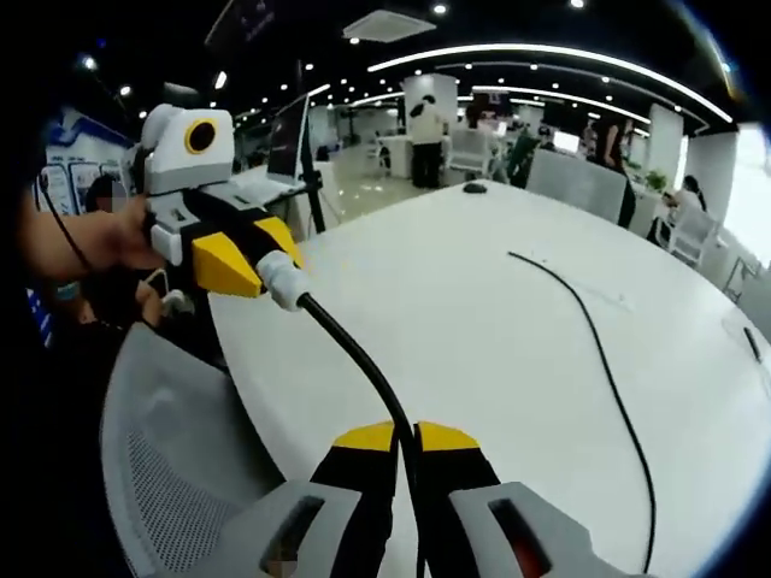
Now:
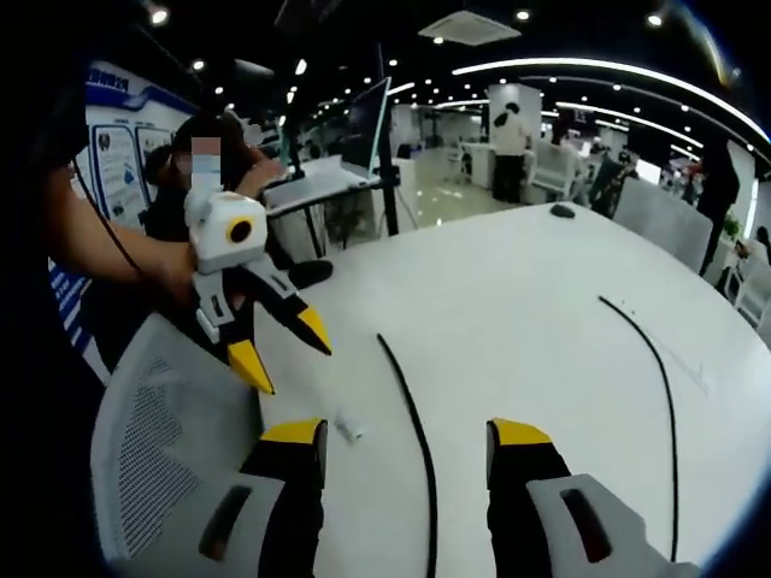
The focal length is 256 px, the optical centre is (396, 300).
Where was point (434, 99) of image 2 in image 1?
[350, 97]
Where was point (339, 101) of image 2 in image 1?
[256, 111]
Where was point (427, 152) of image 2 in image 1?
[345, 151]
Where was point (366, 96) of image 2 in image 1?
[289, 109]
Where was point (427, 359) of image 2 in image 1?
[367, 324]
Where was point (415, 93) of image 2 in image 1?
[330, 94]
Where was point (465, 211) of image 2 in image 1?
[386, 202]
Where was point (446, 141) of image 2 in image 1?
[363, 138]
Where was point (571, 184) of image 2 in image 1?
[489, 163]
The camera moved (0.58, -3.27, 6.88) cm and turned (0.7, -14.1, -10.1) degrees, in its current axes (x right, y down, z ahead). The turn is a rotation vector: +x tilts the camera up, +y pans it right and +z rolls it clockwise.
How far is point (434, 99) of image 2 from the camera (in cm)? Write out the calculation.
Same point in image 1: (350, 97)
Lens distortion: too large to triangulate
Depth ≈ 439.7 cm
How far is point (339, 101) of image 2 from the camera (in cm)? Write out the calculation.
Same point in image 1: (256, 111)
Lens distortion: too large to triangulate
Depth ≈ 396.3 cm
